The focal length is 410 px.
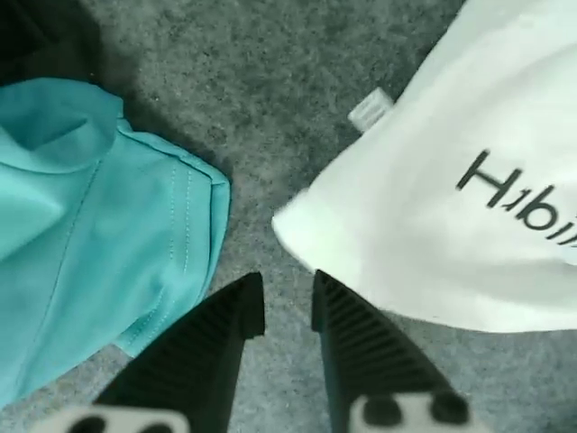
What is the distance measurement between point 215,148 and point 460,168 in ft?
0.32

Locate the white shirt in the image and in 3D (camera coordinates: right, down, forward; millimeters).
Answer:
(433,199), at (63, -6, 170)

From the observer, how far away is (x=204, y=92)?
154mm

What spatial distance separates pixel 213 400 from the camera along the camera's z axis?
0.286 ft

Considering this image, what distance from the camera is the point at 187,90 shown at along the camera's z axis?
15.4 cm

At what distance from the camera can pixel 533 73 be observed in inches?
5.59

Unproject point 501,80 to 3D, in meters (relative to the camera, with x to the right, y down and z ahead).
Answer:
(0.077, -0.046, 0.144)

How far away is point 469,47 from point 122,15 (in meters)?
0.12

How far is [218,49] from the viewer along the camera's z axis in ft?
0.48

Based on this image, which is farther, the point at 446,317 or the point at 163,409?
the point at 446,317

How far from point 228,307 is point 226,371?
19 millimetres

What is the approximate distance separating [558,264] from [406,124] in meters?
0.10

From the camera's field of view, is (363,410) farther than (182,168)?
No

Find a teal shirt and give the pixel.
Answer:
[82, 226]

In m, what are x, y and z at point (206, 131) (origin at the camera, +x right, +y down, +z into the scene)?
(-0.029, -0.032, 0.162)

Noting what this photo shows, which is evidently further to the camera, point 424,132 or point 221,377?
point 424,132

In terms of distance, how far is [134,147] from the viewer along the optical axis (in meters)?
0.16

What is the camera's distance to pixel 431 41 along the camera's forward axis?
0.14 metres

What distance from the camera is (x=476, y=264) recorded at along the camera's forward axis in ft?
0.59
